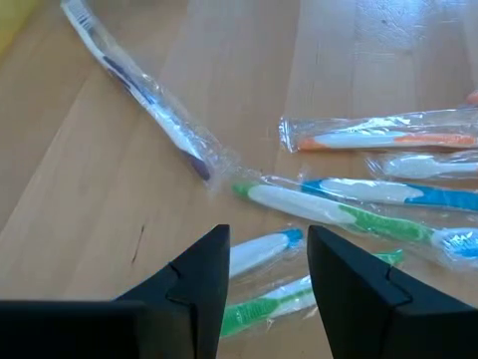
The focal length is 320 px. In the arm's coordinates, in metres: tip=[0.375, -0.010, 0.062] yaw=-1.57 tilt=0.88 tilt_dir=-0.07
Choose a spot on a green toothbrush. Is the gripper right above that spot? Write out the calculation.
Green toothbrush: pixel (291, 298)
Spot straight below the gripper: (248, 283)
Offset right in the picture ≈ 0.020 m
Offset up in the picture ≈ -0.009 m
Picture right, in the arm's axes = (cos(yaw), sin(yaw)) = (cos(-1.57), sin(-1.57)) = (0.001, -1.000)
Picture up, in the arm's axes = (-sin(yaw), cos(yaw)) = (1.000, 0.001)
Move = offset right × picture right + offset up × picture up = 0.020 × (0.001, -1.000) + (-0.009) × (1.000, 0.001) = (-0.009, -0.020) m
Target = tip + move = (0.375, -0.010) + (-0.009, -0.020) = (0.366, -0.030) m
Distance to move = √((-0.009)² + (-0.020)²) = 0.022 m
Lined up (within 0.02 m)? 0.022 ≥ 0.02, so no
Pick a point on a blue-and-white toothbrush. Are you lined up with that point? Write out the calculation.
Blue-and-white toothbrush: pixel (338, 188)
Spot straight below the gripper: (248, 283)
Offset right in the picture ≈ 0.054 m
Offset up in the picture ≈ 0.054 m
Picture right, in the arm's axes = (cos(yaw), sin(yaw)) = (cos(-1.57), sin(-1.57)) = (0.001, -1.000)
Picture up, in the arm's axes = (-sin(yaw), cos(yaw)) = (1.000, 0.001)
Move = offset right × picture right + offset up × picture up = 0.054 × (0.001, -1.000) + 0.054 × (1.000, 0.001) = (0.054, -0.054) m
Target = tip + move = (0.375, -0.010) + (0.054, -0.054) = (0.429, -0.064) m
Distance to move = √(0.054² + (-0.054)²) = 0.076 m
Lined up (within 0.02 m)? 0.076 ≥ 0.02, so no
